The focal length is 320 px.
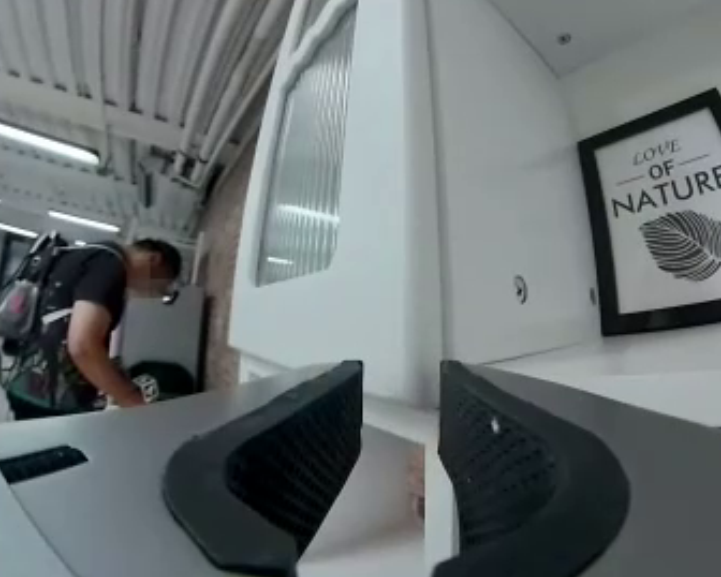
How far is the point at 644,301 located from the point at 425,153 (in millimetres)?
231

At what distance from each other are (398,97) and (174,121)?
317.7 cm

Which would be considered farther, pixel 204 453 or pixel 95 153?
pixel 95 153

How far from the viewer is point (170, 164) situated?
2.952m

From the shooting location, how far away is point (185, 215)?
139.58 inches

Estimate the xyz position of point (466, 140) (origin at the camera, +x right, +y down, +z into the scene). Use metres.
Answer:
(0.055, -0.075, 0.149)

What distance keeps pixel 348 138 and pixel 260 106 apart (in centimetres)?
203.6

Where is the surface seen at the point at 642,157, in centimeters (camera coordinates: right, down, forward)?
(26.0, -10.6, 21.7)

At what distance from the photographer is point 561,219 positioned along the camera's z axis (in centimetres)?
21.2

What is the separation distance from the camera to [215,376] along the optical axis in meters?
1.907

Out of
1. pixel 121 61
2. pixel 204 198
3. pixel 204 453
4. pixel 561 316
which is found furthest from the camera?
pixel 204 198

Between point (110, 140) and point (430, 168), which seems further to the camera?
point (110, 140)

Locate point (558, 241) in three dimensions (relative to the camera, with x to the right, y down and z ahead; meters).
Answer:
(0.139, -0.028, 0.203)

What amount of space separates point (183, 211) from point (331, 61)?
12.833 ft

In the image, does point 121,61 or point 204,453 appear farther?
point 121,61

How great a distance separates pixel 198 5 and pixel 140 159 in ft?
6.790

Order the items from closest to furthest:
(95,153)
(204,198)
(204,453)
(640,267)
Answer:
(204,453), (640,267), (95,153), (204,198)

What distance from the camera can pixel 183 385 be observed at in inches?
80.56

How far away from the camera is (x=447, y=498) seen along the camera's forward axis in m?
0.123

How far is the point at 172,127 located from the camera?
98.38 inches

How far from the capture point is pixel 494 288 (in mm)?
147

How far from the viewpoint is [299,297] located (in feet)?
0.638

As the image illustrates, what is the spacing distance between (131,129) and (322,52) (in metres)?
3.092
